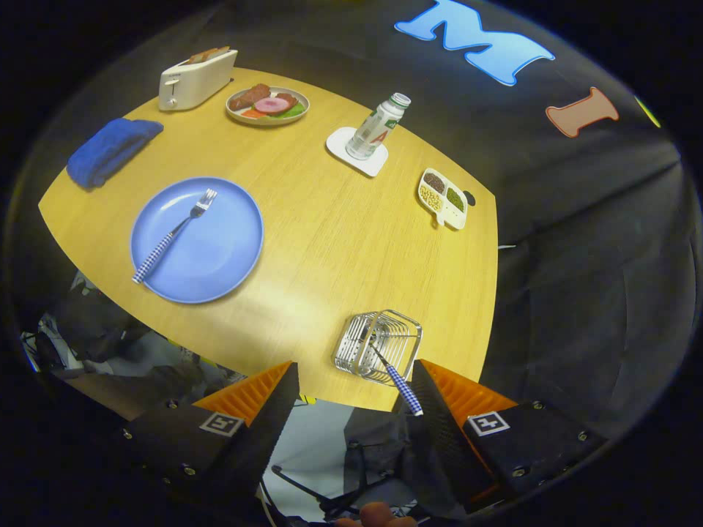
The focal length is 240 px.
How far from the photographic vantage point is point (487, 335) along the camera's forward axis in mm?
441

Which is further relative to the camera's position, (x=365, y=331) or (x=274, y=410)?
(x=365, y=331)

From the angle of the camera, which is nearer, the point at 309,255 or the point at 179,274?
the point at 179,274

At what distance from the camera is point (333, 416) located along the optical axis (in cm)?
80.3

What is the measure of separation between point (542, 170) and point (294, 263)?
71.8cm

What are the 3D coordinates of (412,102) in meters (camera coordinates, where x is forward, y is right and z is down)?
(0.469, 0.158, -0.500)

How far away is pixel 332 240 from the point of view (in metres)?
0.375

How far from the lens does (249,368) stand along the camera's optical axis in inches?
10.37

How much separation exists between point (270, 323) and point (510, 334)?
662mm

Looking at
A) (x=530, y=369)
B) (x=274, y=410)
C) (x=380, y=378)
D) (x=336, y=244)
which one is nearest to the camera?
(x=274, y=410)

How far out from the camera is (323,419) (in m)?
0.783

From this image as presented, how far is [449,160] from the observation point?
579mm

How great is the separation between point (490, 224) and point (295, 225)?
514mm

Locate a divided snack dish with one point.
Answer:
(444,197)

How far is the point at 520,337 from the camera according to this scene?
0.530 metres

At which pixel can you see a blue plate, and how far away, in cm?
(214,249), 29.9 cm

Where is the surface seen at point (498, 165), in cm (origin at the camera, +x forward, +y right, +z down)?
(53.9, 43.2, -33.9)

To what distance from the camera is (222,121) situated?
1.162 ft

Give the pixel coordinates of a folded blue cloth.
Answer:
[112, 150]

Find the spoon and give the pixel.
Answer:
(401, 384)

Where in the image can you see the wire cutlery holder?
(377, 344)

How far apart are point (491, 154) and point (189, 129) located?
2.544 ft

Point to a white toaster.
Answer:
[197, 77]
